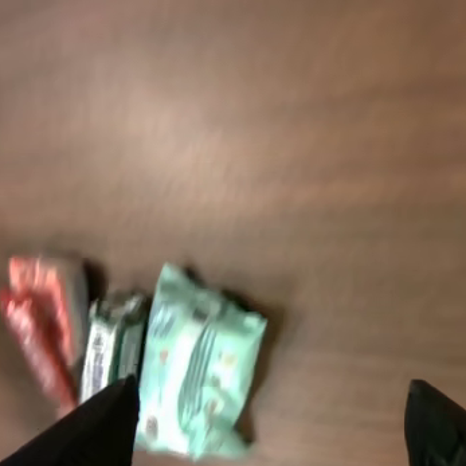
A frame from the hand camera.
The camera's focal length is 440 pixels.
1. Would moving the gripper leftward in the image take it from the package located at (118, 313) toward the pale green packet located at (204, 335)?
No.
2. If we want the pale green packet located at (204, 335) and the package less likely to touch, which way should the pale green packet located at (204, 335) be nudged sideways in the picture, left or right?
Right.
